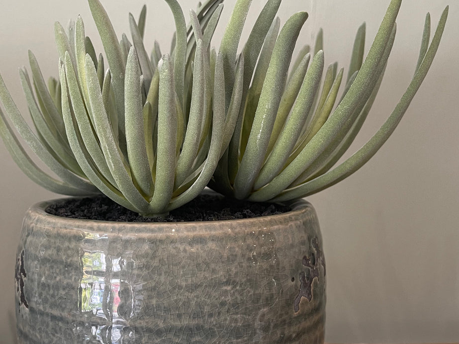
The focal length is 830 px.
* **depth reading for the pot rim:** 0.368 m.
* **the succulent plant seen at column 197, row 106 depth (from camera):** 0.370 m.
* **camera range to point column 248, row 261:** 0.371 m.
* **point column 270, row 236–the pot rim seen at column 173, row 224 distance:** 0.046 m.
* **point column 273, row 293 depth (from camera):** 0.377 m.
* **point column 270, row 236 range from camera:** 0.379 m.
